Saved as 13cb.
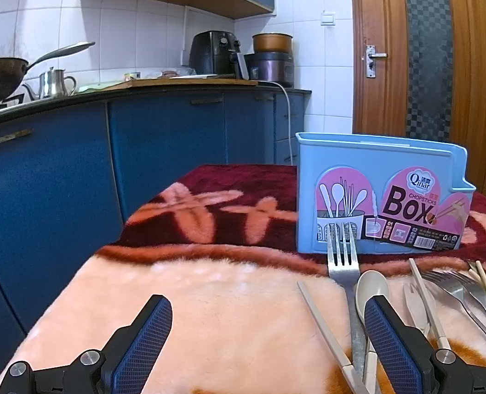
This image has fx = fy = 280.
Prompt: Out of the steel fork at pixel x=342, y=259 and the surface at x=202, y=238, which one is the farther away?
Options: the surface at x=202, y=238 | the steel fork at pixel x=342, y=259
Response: the surface at x=202, y=238

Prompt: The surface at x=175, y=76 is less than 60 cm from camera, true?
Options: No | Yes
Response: No

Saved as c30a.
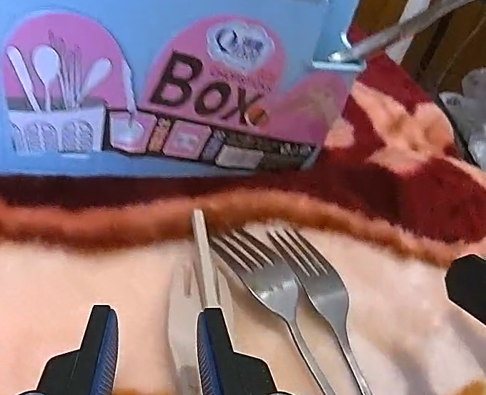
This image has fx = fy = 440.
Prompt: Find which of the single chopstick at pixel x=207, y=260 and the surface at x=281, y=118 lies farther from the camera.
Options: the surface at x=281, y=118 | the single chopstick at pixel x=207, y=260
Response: the surface at x=281, y=118

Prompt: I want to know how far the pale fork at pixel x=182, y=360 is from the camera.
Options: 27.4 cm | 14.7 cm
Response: 14.7 cm

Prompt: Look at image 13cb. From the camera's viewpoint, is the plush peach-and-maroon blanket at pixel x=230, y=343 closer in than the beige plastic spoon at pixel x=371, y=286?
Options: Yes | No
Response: Yes

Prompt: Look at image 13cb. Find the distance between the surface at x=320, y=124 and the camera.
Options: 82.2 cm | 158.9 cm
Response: 158.9 cm

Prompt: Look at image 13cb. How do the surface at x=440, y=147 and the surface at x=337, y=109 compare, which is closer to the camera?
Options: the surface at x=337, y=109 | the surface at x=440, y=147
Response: the surface at x=440, y=147

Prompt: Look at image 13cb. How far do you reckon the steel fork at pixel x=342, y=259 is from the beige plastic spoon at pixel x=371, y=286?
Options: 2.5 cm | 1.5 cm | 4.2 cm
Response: 4.2 cm

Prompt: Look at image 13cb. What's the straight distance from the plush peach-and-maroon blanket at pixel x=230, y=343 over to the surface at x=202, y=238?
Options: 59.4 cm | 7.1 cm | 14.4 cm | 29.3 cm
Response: 14.4 cm

